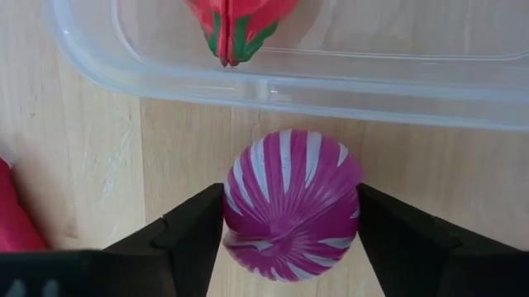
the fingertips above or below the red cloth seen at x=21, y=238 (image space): above
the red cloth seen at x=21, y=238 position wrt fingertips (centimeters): left: 15.0, down: 4.3, forward: 2.8
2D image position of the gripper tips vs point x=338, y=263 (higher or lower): higher
